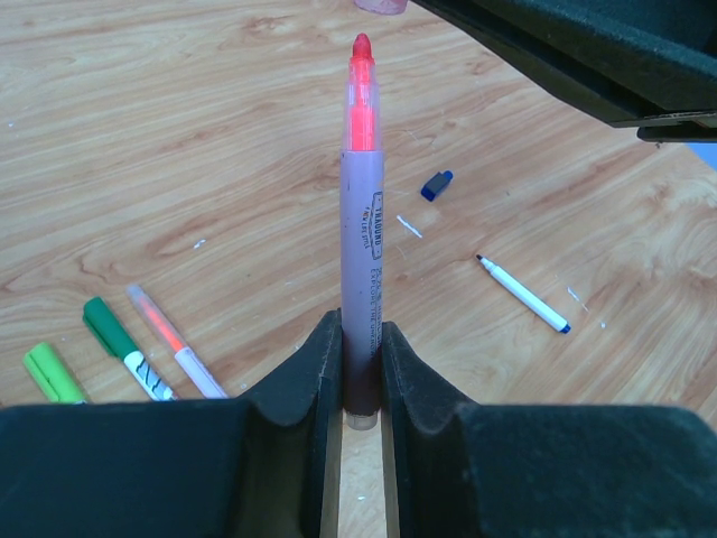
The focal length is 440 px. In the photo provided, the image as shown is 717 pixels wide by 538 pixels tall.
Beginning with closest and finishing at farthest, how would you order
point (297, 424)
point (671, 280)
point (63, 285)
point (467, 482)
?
point (467, 482), point (297, 424), point (63, 285), point (671, 280)

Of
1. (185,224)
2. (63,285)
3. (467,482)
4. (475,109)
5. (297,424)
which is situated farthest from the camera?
(475,109)

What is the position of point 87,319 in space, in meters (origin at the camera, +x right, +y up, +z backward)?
(-0.161, -0.027, -0.251)

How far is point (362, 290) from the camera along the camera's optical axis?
0.373 ft

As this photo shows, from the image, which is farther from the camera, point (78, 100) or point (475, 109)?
point (475, 109)

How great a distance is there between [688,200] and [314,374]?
19.85 inches

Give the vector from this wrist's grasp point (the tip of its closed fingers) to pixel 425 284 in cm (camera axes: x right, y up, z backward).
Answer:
(4.5, 1.0, -17.4)

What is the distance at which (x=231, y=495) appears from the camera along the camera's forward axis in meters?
0.037

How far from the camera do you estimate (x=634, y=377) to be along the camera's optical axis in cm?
32.6

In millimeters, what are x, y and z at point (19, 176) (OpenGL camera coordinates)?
(-232, 65, -290)

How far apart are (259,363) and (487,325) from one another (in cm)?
16.3

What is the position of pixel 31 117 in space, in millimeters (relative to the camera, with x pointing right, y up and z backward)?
(-243, 114, -315)

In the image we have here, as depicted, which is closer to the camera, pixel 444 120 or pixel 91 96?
pixel 91 96

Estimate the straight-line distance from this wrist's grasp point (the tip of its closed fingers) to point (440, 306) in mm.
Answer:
176

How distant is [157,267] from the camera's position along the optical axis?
28.2cm

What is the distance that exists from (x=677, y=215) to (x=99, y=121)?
0.526 meters

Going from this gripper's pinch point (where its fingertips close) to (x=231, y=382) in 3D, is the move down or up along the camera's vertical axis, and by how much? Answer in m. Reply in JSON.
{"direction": "down", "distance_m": 0.046}

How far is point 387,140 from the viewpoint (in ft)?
1.271

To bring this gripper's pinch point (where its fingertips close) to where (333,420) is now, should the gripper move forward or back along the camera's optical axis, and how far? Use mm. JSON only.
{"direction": "back", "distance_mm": 51}

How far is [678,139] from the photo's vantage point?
116 millimetres

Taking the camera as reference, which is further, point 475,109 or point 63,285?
point 475,109

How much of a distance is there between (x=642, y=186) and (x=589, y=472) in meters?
0.501

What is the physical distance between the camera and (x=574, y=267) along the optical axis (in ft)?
1.199

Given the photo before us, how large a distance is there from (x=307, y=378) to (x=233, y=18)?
440mm

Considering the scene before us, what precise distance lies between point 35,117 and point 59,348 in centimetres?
18.4

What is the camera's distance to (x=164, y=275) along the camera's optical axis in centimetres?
28.1

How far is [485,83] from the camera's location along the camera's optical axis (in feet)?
1.525
